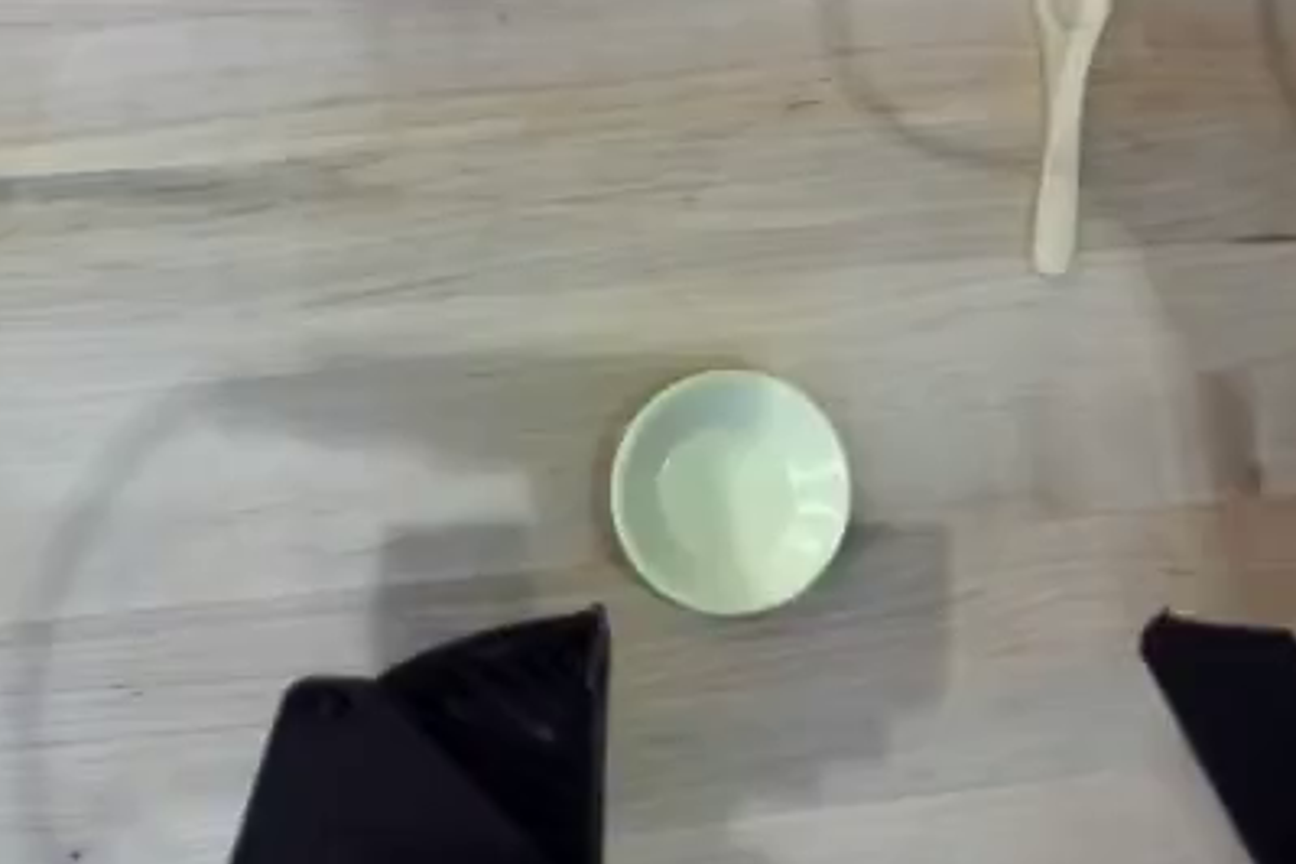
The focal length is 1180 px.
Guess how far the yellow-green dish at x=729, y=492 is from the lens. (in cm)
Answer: 39.3 cm
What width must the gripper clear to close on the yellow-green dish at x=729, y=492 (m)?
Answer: 0.081 m
